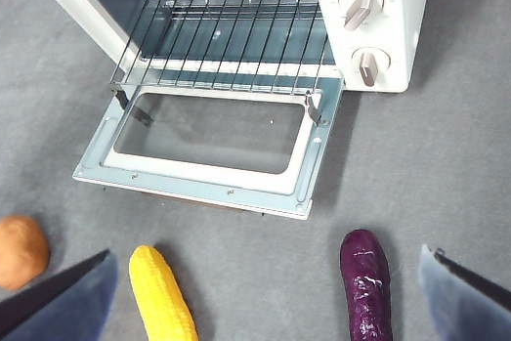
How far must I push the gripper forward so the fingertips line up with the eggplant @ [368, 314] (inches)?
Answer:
7.2
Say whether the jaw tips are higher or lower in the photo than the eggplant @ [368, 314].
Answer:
higher
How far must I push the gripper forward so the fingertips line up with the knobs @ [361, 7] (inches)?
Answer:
10.2
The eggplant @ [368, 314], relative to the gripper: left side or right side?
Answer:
right
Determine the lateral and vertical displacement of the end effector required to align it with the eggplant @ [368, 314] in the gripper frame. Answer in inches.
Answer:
right by 3.1, down by 6.6
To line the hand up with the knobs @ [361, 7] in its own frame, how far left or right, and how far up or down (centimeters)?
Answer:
right by 6.9, up by 7.0
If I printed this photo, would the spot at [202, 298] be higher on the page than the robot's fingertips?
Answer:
no
